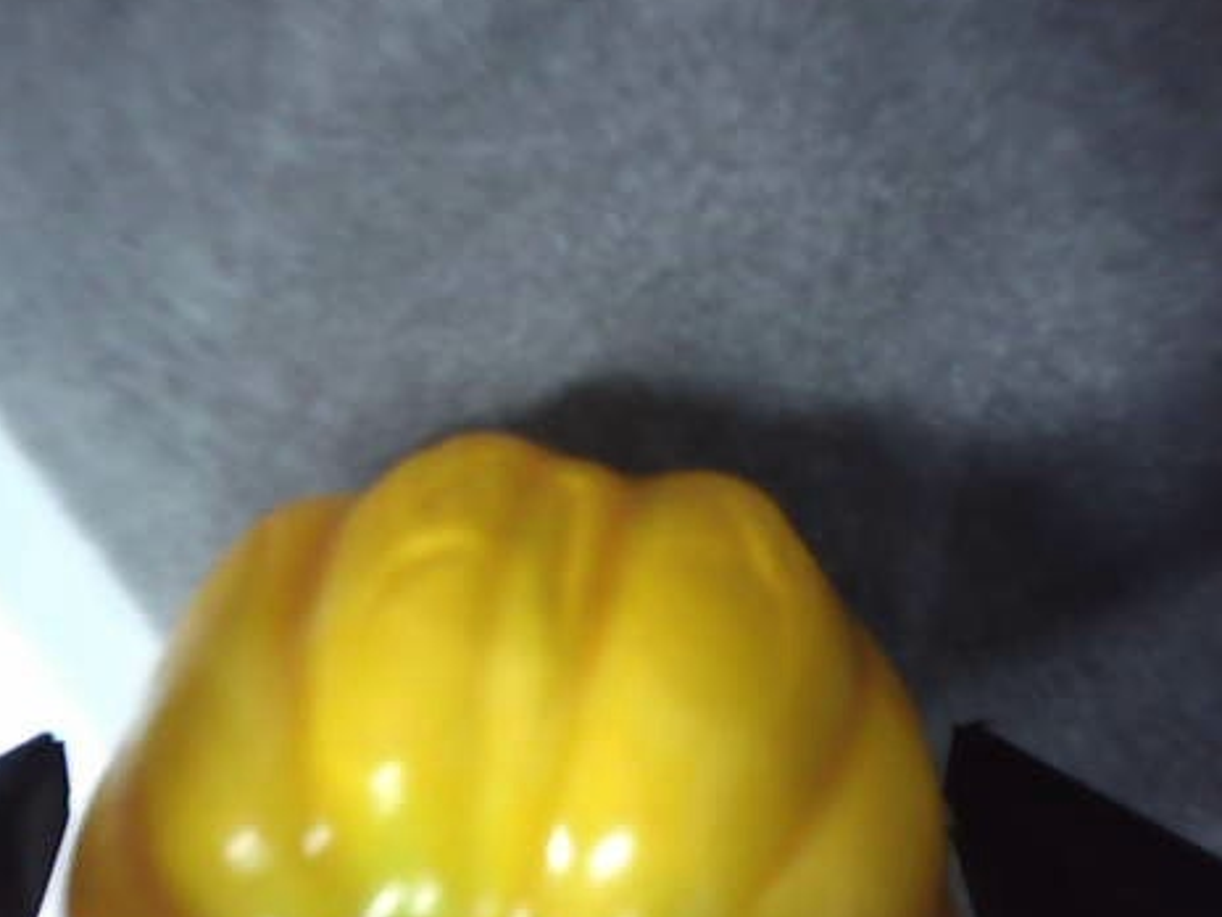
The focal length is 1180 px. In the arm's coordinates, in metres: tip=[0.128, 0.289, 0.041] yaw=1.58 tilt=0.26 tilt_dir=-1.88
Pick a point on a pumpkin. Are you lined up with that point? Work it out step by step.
Pumpkin: at (525, 778)
Where the gripper would land: (515, 768)
Error right in the picture ≈ 0.008 m
Error up in the picture ≈ 0.019 m
Picture right, in the arm's axes = (cos(yaw), sin(yaw)) = (cos(1.58), sin(1.58)) = (-0.009, 1.000)
Picture up, in the arm's axes = (-sin(yaw), cos(yaw)) = (-1.000, -0.009)
Move = error right * picture right + error up * picture up = 0.008 * (-0.009, 1.000) + 0.019 * (-1.000, -0.009) = (-0.019, 0.008) m
Target = tip + move = (0.128, 0.289) + (-0.019, 0.008) = (0.109, 0.297) m
Length of the move = sqrt((-0.019)^2 + 0.008^2) = 0.021 m
Lined up (within 0.02 m)? 0.021 >= 0.02, so no
